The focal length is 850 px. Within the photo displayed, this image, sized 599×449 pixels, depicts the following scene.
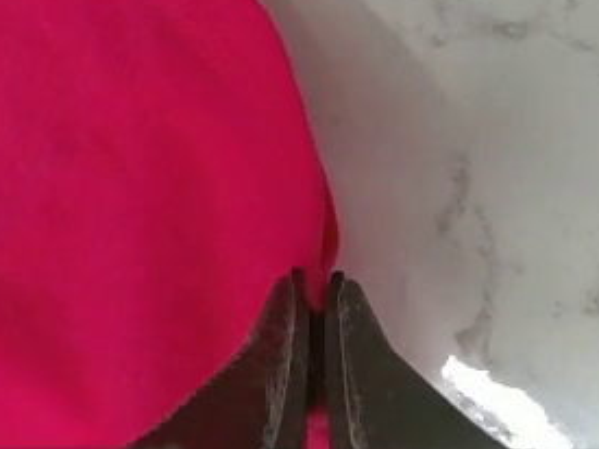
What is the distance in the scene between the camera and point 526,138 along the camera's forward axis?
159 mm

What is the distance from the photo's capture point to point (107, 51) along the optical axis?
18.7cm

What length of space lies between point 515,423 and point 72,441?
0.339 feet

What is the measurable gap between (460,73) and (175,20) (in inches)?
2.42

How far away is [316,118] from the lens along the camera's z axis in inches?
6.91

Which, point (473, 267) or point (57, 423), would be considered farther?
point (57, 423)

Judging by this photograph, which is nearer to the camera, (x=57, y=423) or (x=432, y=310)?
(x=432, y=310)

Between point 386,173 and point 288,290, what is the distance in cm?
4.5

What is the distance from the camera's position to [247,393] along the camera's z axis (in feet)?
0.313

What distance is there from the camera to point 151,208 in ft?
0.620

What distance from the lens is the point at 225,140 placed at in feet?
0.589

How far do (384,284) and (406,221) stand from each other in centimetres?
1.4

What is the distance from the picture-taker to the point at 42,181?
0.655 ft

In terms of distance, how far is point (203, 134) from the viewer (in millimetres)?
181

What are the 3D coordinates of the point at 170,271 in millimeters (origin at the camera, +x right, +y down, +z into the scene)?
(-28, 10, 190)

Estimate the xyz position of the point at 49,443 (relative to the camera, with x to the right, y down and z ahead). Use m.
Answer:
(-0.060, 0.052, 0.210)

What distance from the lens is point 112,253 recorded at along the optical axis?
0.638 feet

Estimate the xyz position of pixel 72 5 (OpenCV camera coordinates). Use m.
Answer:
(-0.050, -0.049, 0.189)

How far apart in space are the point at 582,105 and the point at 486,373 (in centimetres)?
5.6

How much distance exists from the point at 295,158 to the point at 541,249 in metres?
0.052
